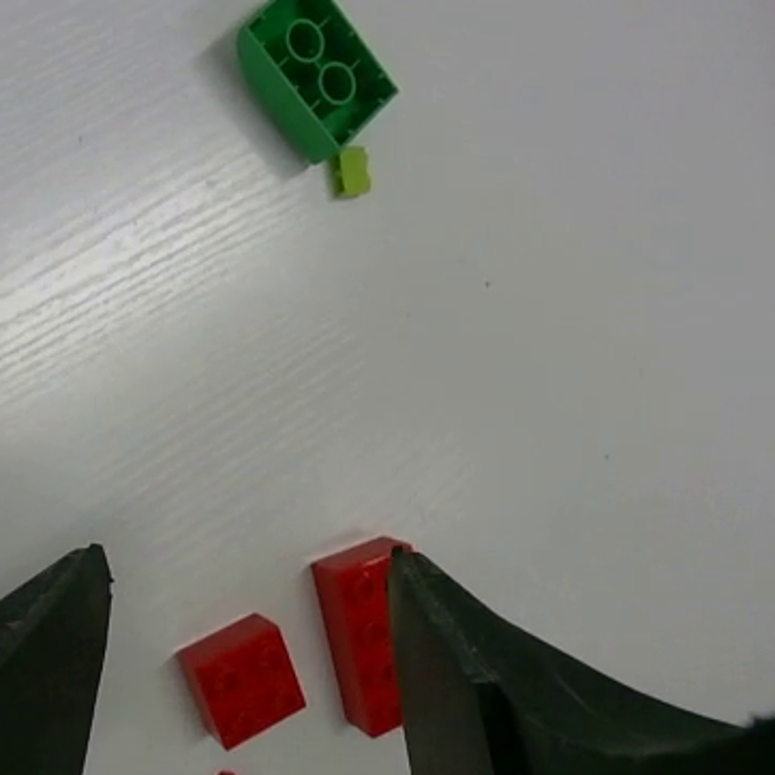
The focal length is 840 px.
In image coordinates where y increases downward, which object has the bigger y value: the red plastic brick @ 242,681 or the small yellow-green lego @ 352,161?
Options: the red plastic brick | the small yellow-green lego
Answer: the red plastic brick
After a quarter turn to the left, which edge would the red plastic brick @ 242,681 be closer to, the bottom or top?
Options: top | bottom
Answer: bottom
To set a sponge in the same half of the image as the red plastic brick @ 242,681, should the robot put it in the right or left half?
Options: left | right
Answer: left
